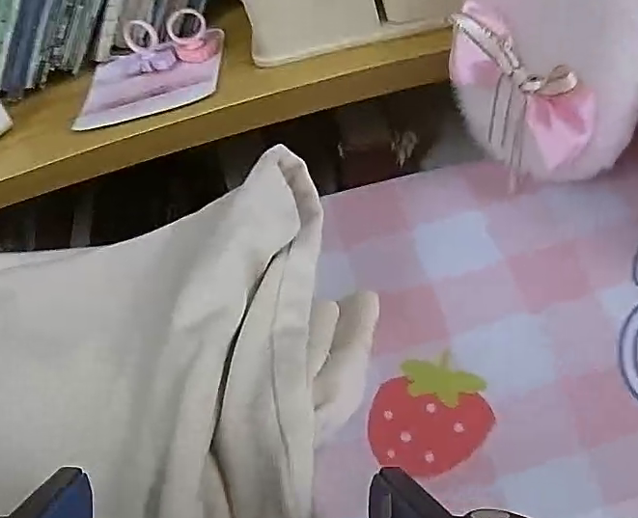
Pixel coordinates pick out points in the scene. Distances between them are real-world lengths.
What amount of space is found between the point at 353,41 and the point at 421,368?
0.14 metres

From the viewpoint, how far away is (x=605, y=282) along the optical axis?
0.23 m

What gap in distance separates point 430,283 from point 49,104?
202mm

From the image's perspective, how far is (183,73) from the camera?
12.08 inches

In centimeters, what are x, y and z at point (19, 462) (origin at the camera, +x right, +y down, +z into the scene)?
(-8.8, 6.0, 19.5)

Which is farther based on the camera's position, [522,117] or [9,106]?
[9,106]

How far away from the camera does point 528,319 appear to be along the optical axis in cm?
22.6

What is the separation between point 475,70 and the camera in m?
0.26

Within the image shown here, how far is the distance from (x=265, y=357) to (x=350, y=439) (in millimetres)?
51

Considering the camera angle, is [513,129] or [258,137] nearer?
[513,129]

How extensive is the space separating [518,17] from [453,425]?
0.14m

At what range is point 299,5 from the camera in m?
0.28

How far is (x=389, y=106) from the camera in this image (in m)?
0.31

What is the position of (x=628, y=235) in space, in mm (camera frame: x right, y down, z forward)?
(110, -9, 239)

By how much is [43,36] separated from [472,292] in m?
0.23

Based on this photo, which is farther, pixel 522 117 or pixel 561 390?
pixel 522 117

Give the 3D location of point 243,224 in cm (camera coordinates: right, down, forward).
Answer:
(-2.1, -1.0, 20.3)

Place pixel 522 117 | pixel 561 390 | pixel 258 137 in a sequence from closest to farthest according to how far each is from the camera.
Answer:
pixel 561 390, pixel 522 117, pixel 258 137

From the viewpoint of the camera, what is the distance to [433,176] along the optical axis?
0.28 metres

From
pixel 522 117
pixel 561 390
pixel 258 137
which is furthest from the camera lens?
pixel 258 137

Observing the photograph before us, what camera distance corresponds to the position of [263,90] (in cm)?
28.3

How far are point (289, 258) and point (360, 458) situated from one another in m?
0.06

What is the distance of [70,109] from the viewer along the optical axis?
1.034 ft
